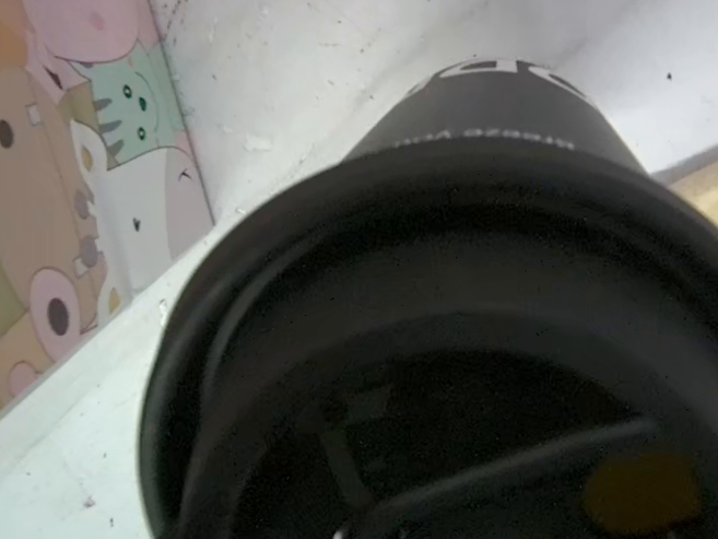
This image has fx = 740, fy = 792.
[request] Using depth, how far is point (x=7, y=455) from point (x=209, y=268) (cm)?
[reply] Just about 29 cm.
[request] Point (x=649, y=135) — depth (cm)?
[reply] It's about 23 cm away.
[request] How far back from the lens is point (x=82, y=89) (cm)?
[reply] 21 cm or so.
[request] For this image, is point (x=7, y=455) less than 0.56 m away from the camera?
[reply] yes
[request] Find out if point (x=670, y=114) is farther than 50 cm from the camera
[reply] no
